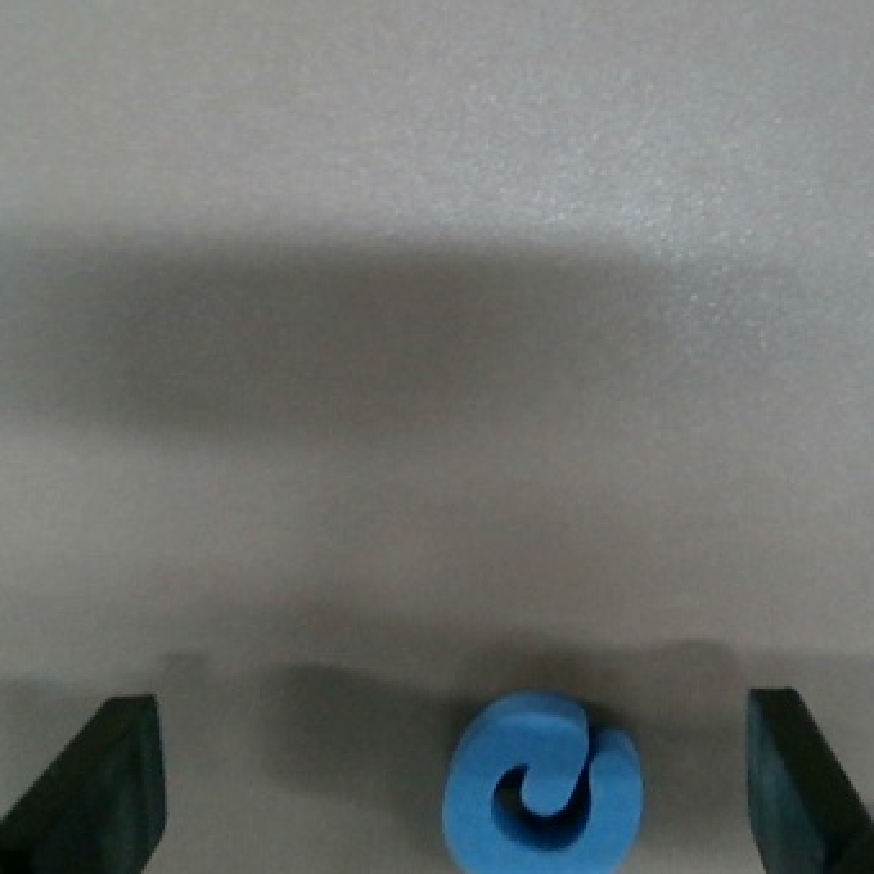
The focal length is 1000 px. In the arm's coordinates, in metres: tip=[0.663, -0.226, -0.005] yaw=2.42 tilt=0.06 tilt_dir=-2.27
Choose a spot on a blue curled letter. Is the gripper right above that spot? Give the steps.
Blue curled letter: at (548, 847)
Going straight down, the gripper lands at: (456, 704)
Gap right in the picture ≈ 0.015 m
Gap up in the picture ≈ -0.022 m
Picture right, in the arm's axes = (cos(yaw), sin(yaw)) = (cos(2.42), sin(2.42)) = (-0.751, 0.661)
Picture up, in the arm's axes = (-sin(yaw), cos(yaw)) = (-0.661, -0.751)
Move = gap right × picture right + gap up × picture up = 0.015 × (-0.751, 0.661) + (-0.022) × (-0.661, -0.751) = (0.003, 0.026) m
New position = tip + move = (0.663, -0.226) + (0.003, 0.026) = (0.666, -0.200) m
Length of the move = √(0.003² + 0.026²) = 0.026 m
Lined up (within 0.02 m)? 0.026 ≥ 0.02, so no
